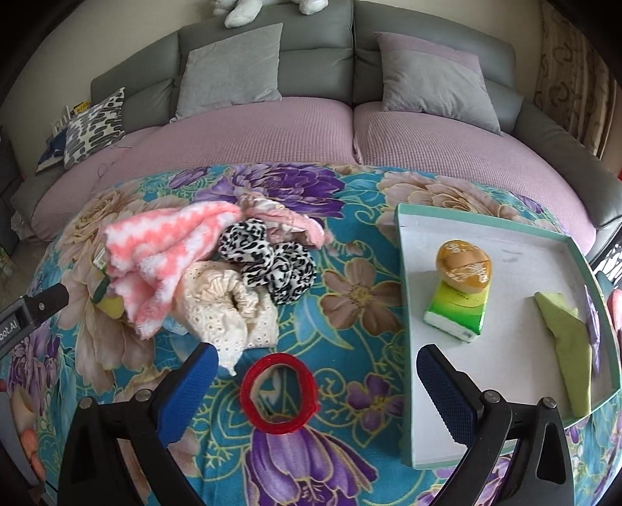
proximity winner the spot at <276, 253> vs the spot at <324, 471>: The spot at <324, 471>
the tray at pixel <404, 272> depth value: 18.2 cm
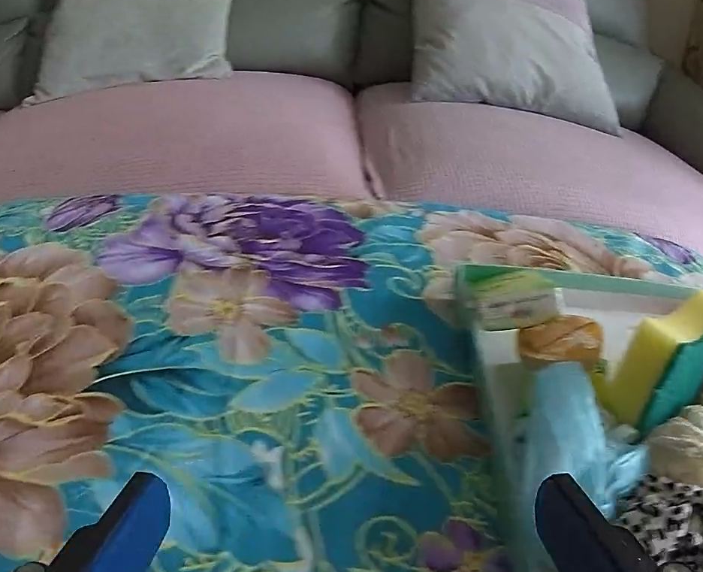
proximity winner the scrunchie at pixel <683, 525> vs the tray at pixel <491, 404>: The scrunchie
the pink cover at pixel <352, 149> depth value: 59.8 cm
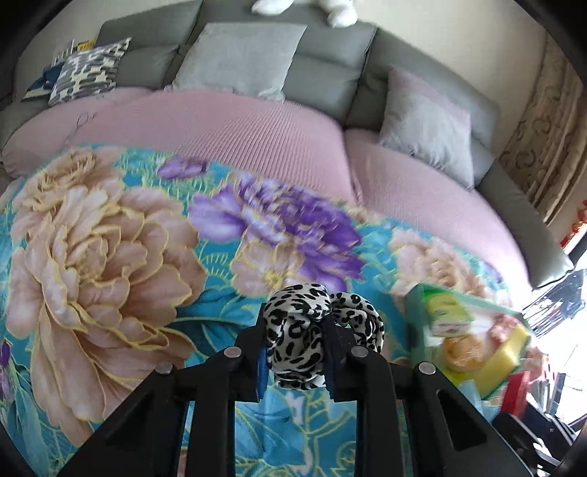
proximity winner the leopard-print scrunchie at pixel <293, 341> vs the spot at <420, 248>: The leopard-print scrunchie at pixel <293, 341>
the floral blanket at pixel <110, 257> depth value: 16.5 cm
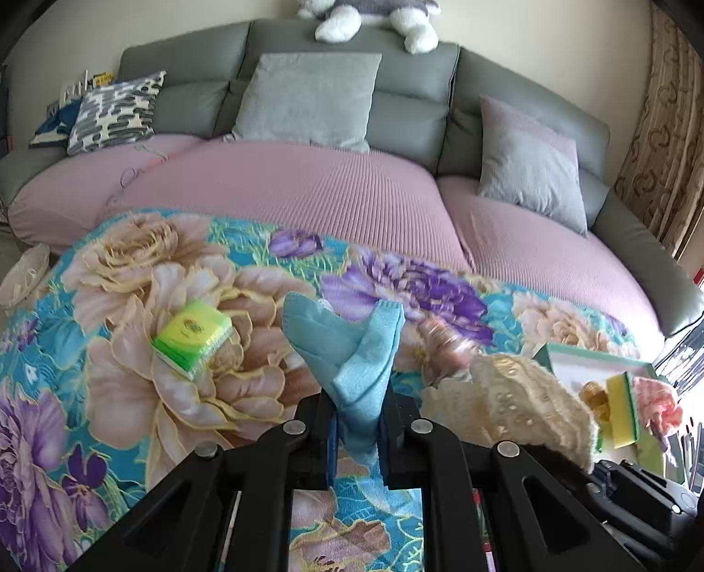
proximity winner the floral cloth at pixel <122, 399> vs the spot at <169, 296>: The floral cloth at pixel <122, 399>
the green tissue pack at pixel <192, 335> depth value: 20.7 cm
